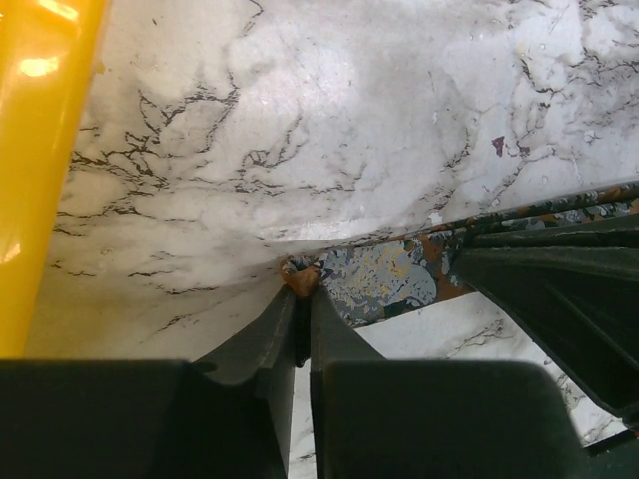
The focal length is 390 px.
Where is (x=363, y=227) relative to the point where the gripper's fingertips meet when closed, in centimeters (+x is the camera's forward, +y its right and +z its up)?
(1.3, 2.4, 2.6)

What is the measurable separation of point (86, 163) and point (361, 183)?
0.096 meters

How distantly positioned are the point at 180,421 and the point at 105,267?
0.358 feet

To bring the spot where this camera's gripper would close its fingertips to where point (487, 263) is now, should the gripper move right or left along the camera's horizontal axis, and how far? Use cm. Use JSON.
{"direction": "right", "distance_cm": 7.4}

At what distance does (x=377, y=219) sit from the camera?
16.4cm

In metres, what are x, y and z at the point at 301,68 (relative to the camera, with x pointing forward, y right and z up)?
(0.136, -0.008, 0.061)

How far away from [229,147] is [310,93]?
35 mm

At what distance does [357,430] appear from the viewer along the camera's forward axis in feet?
0.100

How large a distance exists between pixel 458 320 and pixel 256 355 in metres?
0.143

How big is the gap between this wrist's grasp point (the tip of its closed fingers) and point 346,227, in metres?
0.032

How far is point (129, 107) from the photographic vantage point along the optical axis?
0.390 feet

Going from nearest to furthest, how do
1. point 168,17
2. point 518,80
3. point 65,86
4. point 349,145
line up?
point 65,86
point 168,17
point 349,145
point 518,80

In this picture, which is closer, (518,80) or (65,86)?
(65,86)

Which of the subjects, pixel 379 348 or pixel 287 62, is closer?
pixel 287 62

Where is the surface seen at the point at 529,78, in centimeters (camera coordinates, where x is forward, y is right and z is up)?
(17.6, 9.4, 7.6)

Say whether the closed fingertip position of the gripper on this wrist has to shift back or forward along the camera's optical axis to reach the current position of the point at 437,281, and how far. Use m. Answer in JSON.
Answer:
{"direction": "forward", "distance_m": 0.024}

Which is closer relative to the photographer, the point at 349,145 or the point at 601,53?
the point at 349,145

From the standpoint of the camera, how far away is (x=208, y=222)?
137mm

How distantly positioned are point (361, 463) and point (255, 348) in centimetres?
6.0

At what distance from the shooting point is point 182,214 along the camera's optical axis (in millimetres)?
133

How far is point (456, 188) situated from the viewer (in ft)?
0.576

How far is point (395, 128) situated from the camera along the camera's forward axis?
6.14 inches

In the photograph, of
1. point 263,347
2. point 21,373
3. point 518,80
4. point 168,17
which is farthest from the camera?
point 518,80

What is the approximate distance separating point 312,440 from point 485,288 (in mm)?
130

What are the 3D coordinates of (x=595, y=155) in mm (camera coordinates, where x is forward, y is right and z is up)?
(206, 145, 48)

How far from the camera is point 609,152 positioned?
0.687 ft

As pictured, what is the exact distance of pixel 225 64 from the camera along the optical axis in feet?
0.414
